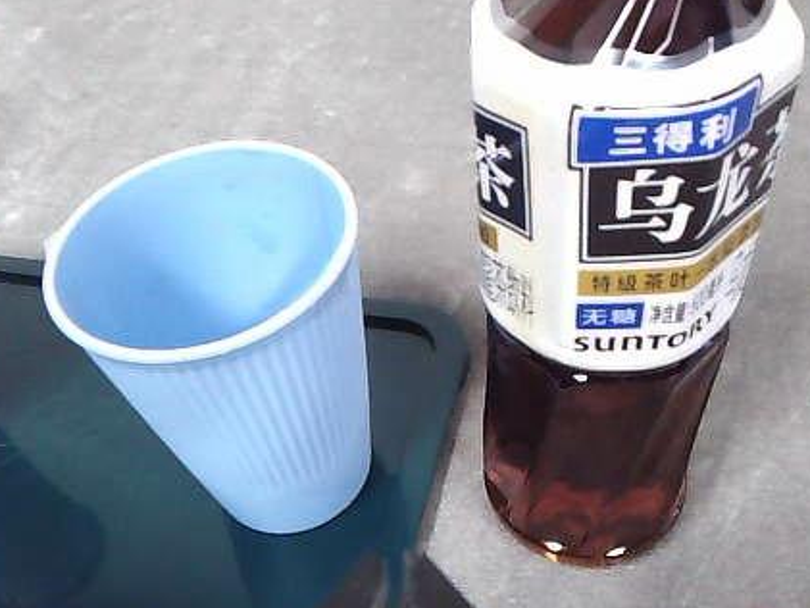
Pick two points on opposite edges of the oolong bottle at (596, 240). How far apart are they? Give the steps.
Actual span ≈ 5.9 cm
Edge pixels: (480, 240), (757, 240)
Apparent span = 757 - 480 = 277 px
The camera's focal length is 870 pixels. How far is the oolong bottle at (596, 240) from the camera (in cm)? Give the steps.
Depth = focal length × actual span / apparent span = 870 × 5.9 / 277 = 18.5 cm
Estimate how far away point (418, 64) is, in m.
0.475
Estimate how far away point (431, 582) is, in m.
0.110
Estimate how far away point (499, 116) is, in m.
0.165
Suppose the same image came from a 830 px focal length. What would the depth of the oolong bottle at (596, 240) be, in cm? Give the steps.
Depth = focal length × actual span / apparent span = 830 × 5.9 / 277 = 17.7 cm
